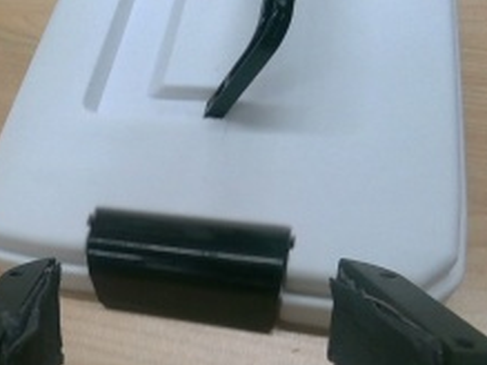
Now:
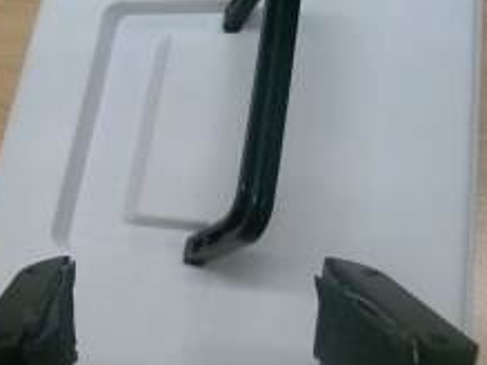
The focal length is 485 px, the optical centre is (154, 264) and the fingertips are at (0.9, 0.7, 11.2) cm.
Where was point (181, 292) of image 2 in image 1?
[202, 139]
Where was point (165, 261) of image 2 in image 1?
[187, 118]
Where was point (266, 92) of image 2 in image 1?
out of view
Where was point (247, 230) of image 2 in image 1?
[264, 43]
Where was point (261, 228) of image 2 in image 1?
[278, 40]
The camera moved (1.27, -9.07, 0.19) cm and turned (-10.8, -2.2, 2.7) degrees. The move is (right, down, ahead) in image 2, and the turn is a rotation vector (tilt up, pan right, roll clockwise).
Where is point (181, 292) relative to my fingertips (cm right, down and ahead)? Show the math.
Same point in image 1: (202, 139)
Lens distortion: small
With the camera's turn undone = (202, 139) rotated by (10.8, 2.2, -2.7) degrees = (216, 32)
Shift in y = 32 - 292 = -260 px
Pixels from centre = 32 - 264 = -232 px
Depth = (focal length * move down - pixels from centre * move ahead) / shift = (485 * (-9.07) - (-232) * 0.19) / (-260) = (-4398.95 - (-44.08)) / (-260) = -4354.87 / (-260) = 16.7 cm
Right of the camera = (x - centre x) * depth / focal length = (181 - 154) * 16.7 / 485 = 0.9 cm
Down from the camera = (y - centre y) * depth / focal length = (292 - 264) * 16.7 / 485 = 1.0 cm
Offset = (right, down, depth) - fingertips = (0.9, 1.0, 16.7) - (0.9, 0.7, 11.2) = (0.0, 0.3, 5.5) cm
Between the fingers? no
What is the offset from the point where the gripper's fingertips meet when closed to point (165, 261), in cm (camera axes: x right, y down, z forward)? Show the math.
Same point in image 1: (187, 118)
Lens distortion: small
With the camera's turn undone = (187, 118) rotated by (10.8, 2.2, -2.7) degrees = (199, 8)
Shift in y = 8 - 261 = -253 px
Pixels from centre = 8 - 264 = -256 px
Depth = (focal length * move down - pixels from centre * move ahead) / shift = (485 * (-9.07) - (-256) * 0.19) / (-253) = (-4398.95 - (-48.64)) / (-253) = -4350.31 / (-253) = 17.2 cm
Right of the camera = (x - centre x) * depth / focal length = (165 - 154) * 17.2 / 485 = 0.4 cm
Down from the camera = (y - centre y) * depth / focal length = (261 - 264) * 17.2 / 485 = -0.1 cm
Offset = (right, down, depth) - fingertips = (0.4, -0.1, 17.2) - (0.9, 0.7, 11.2) = (-0.5, -0.8, 6.0) cm
Between the fingers? no
